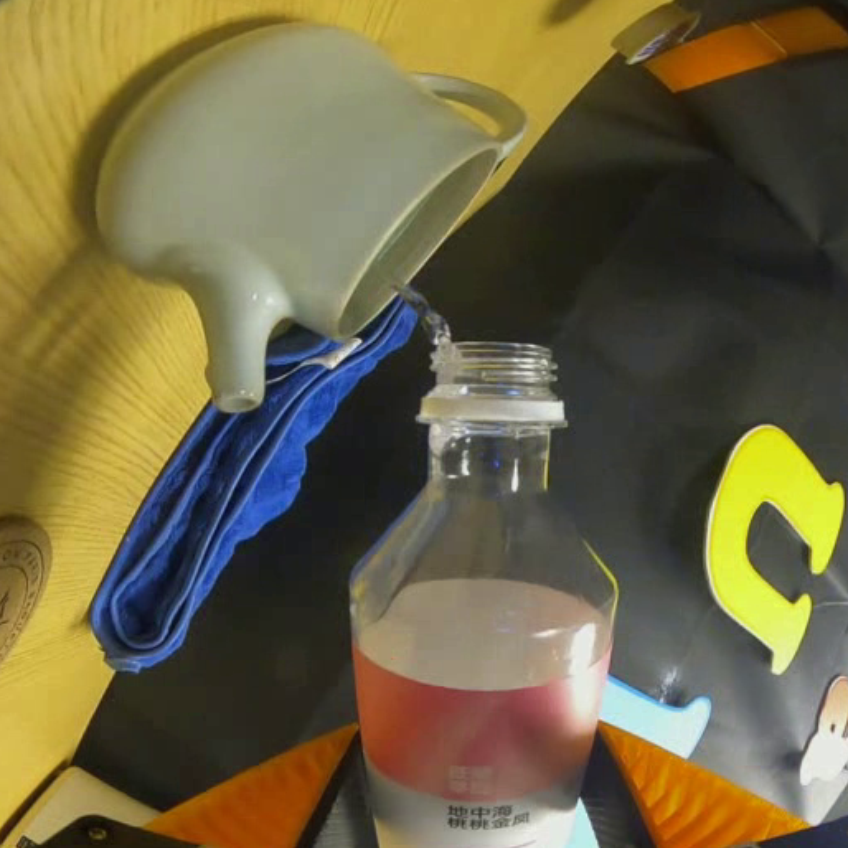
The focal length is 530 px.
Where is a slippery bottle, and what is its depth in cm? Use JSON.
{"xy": [480, 581], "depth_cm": 9.7}
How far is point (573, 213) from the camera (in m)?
0.494
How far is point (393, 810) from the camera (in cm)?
10.8
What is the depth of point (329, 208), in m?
0.060
